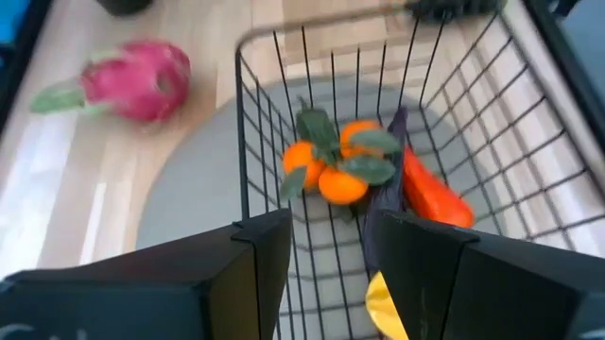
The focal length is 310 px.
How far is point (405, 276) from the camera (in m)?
0.087
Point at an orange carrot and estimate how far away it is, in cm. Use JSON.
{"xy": [436, 202], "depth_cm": 27.5}
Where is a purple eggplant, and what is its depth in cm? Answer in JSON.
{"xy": [388, 194], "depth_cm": 28.5}
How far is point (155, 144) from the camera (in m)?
0.404
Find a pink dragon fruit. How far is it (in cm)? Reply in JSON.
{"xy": [130, 85], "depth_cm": 34.9}
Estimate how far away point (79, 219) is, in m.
0.367
